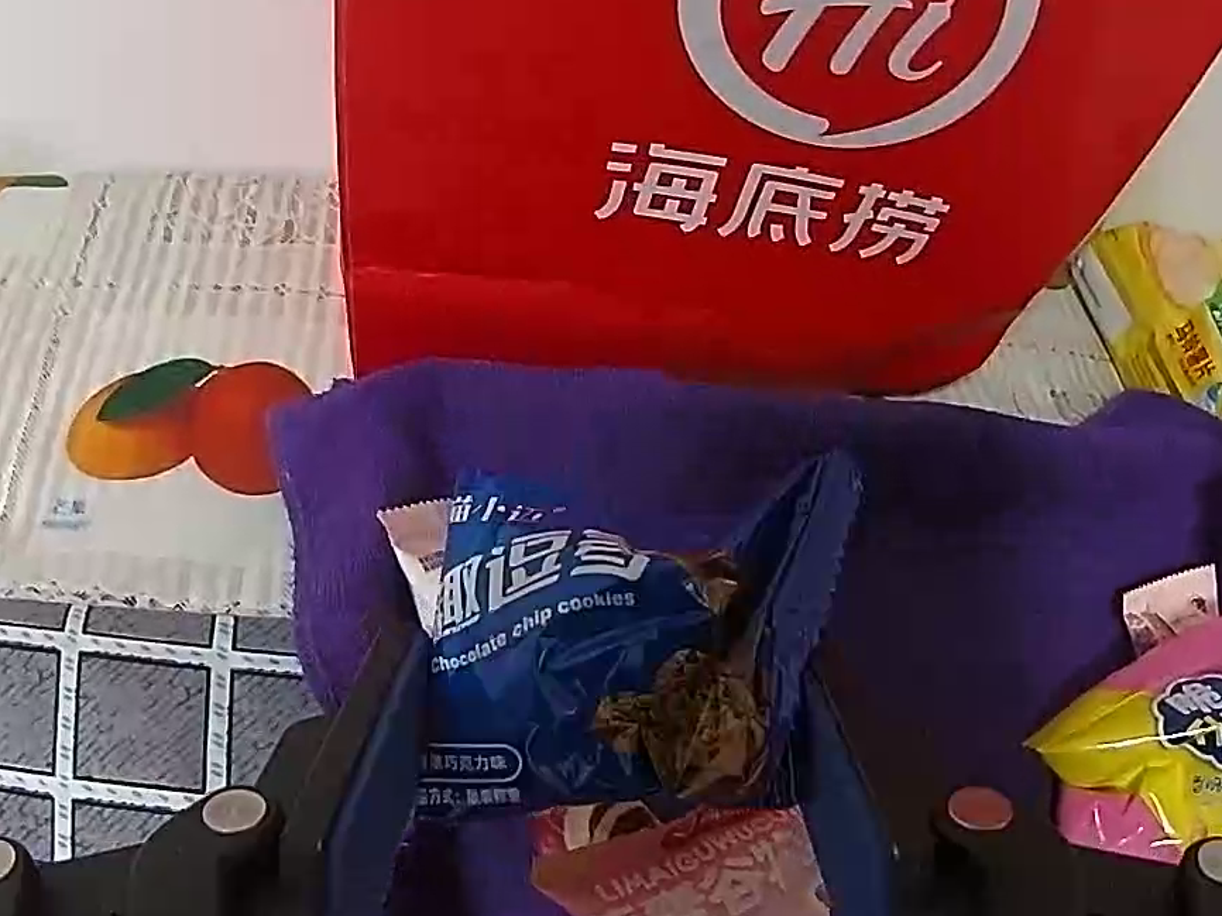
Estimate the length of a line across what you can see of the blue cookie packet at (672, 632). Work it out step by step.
Actual size ≈ 4.9 cm
Edge pixels: (433, 639), (820, 629)
Size in the image = sqrt((820 - 433)^2 + (639 - 629)^2) = 387 px
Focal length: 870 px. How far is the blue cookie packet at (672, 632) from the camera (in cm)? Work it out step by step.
Distance from the camera = focal length * actual size / size in the image = 870 * 4.9 / 387 = 11.0 cm
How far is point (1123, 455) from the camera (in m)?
0.28
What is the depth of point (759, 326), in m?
0.26
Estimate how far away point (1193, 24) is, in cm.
16.7
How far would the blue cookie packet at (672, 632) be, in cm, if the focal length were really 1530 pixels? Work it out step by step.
Distance from the camera = focal length * actual size / size in the image = 1530 * 4.9 / 387 = 19.4 cm
